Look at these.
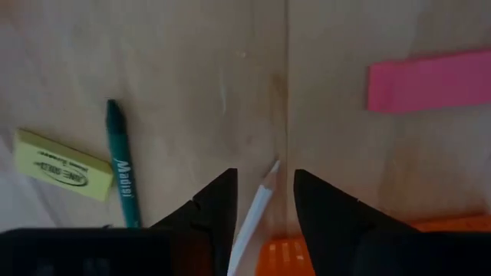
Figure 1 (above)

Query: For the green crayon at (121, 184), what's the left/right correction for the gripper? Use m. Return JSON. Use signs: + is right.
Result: {"right_m": -0.073}
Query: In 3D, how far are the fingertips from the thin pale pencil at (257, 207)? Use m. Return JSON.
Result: {"estimate_m": 0.031}
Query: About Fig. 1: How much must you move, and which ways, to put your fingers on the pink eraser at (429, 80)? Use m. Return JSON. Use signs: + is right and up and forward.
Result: {"right_m": 0.064, "up_m": 0.044, "forward_m": 0.005}
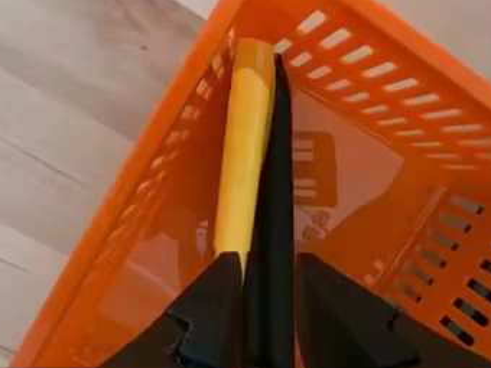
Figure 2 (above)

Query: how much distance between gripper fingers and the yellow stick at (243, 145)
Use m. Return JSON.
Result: {"estimate_m": 0.031}
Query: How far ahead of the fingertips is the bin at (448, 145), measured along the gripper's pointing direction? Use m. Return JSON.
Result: {"estimate_m": 0.034}
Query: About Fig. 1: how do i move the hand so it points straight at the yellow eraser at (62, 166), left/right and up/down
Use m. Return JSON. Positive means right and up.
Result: {"right_m": -0.101, "up_m": 0.002}
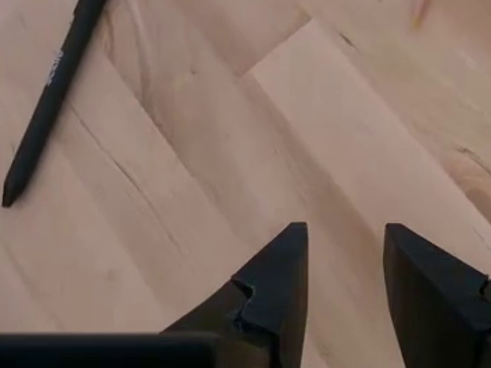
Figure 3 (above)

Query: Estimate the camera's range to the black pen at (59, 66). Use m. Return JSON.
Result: {"estimate_m": 0.223}
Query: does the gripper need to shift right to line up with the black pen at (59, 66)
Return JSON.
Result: {"estimate": false}
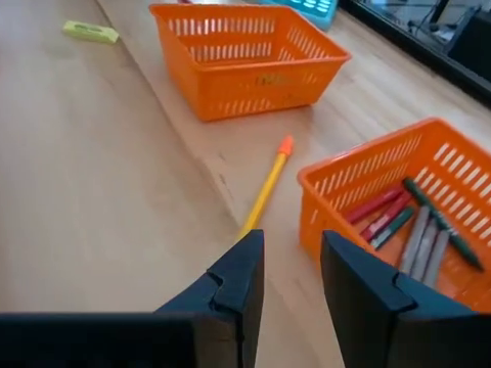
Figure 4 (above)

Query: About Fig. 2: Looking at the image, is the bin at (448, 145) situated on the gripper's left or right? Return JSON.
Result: {"estimate": "right"}
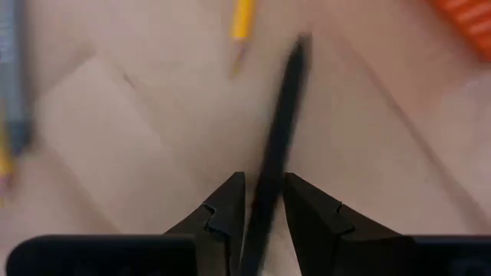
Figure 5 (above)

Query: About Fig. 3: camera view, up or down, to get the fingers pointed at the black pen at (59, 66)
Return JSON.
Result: {"estimate": "up"}
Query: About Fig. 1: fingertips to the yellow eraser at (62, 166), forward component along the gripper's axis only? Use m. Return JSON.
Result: {"estimate_m": 0.013}
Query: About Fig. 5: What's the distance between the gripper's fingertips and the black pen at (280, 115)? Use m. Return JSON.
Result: {"estimate_m": 0.030}
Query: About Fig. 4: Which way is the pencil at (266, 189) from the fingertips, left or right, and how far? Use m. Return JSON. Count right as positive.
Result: {"right_m": -0.010}
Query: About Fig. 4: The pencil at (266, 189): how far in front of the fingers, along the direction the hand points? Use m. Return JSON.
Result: {"estimate_m": 0.126}
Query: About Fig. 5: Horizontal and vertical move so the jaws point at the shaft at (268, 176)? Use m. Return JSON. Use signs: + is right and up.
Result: {"right_m": 0.000, "up_m": 0.002}
